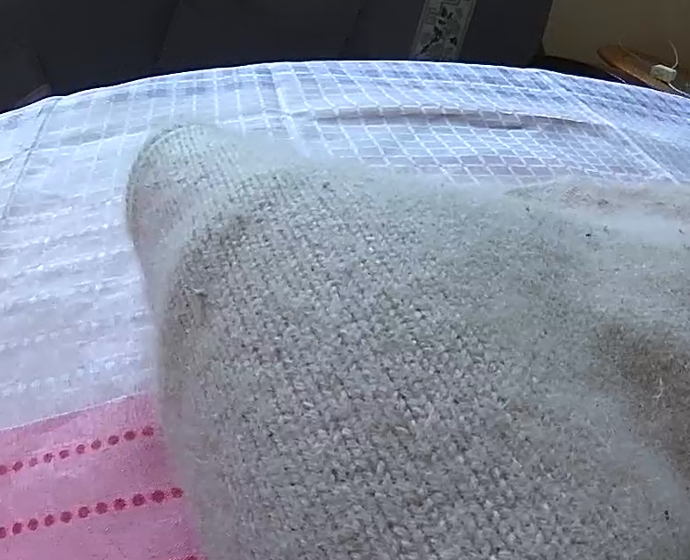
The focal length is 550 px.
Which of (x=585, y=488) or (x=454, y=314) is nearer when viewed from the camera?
(x=585, y=488)

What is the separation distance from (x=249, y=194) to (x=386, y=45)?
3.636 feet

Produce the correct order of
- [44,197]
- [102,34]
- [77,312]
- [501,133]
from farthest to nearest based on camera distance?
[102,34], [501,133], [44,197], [77,312]

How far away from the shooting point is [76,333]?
0.575 ft

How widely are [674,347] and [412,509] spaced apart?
0.251ft

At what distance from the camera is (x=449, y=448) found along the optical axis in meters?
0.067

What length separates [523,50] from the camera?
47.12 inches

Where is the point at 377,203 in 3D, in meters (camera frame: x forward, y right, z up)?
(0.106, 0.006, 0.015)

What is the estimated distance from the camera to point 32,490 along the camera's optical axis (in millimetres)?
129

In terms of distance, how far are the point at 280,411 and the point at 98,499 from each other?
0.282 ft

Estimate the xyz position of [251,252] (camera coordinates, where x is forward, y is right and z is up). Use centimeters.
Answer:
(9.9, -1.7, 0.5)

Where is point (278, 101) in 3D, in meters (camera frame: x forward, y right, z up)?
(0.335, -0.046, 0.114)

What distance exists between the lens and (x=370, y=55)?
1.107 m

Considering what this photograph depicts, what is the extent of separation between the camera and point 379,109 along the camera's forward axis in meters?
0.334

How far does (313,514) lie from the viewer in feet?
0.218

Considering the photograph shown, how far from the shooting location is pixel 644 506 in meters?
0.061

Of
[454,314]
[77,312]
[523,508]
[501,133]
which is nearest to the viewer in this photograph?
[523,508]

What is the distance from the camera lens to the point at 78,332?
0.175m

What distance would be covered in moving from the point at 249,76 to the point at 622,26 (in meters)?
1.436

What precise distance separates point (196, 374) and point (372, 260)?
3.6 cm

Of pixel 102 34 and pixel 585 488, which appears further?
pixel 102 34

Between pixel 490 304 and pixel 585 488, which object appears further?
pixel 490 304

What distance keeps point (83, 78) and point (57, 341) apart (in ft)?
3.182
